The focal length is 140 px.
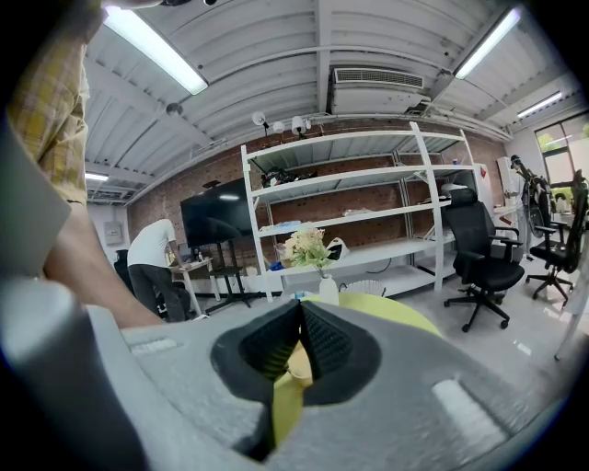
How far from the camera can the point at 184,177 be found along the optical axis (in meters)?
2.34

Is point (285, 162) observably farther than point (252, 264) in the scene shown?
No

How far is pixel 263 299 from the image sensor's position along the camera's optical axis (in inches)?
82.19

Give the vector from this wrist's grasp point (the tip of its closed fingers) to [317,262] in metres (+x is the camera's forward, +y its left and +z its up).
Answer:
(0.331, -0.075, -0.044)

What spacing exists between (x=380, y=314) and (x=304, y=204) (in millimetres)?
1814

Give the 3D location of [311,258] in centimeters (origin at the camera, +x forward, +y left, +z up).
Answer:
(44.4, -4.8, -8.6)

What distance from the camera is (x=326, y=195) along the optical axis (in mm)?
2000

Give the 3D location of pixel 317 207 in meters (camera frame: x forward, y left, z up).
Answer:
(2.027, -0.315, 0.374)

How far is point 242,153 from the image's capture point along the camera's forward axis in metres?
1.43

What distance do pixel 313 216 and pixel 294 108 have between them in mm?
1918

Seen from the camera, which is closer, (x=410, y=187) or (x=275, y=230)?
(x=275, y=230)

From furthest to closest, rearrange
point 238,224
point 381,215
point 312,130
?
1. point 312,130
2. point 238,224
3. point 381,215

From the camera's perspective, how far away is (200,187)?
2.29 metres

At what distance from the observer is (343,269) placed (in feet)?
6.58

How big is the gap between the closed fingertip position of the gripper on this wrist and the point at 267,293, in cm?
156.4

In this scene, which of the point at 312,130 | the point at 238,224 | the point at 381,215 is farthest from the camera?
the point at 312,130

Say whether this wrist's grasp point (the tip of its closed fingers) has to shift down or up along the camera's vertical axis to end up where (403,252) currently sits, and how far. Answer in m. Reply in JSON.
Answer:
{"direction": "down", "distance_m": 0.165}

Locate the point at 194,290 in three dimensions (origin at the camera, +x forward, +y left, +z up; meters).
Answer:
(2.316, 2.058, -1.165)

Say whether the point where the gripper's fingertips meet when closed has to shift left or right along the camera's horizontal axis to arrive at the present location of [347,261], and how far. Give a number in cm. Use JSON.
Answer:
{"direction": "right", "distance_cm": 52.9}

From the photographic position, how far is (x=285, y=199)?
2030 millimetres

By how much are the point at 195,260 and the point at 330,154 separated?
8.917 feet

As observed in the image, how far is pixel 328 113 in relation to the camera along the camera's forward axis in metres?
1.80

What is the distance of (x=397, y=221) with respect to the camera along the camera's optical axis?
6.125 feet

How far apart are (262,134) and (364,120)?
175.2 cm

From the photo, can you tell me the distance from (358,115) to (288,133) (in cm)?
117.6

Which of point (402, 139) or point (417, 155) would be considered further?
point (417, 155)

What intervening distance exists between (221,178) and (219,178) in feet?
0.16
